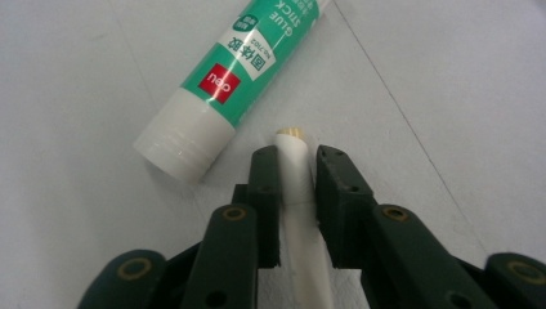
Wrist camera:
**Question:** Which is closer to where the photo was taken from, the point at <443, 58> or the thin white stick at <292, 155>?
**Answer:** the thin white stick at <292, 155>

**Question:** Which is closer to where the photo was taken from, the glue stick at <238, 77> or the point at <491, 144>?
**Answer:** the glue stick at <238, 77>

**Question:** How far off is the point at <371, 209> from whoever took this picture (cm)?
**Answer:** 7.0 cm

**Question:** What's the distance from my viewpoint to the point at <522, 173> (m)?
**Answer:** 0.113 m

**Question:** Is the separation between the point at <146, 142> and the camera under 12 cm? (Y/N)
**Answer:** Y

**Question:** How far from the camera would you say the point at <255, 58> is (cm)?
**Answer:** 9.5 cm

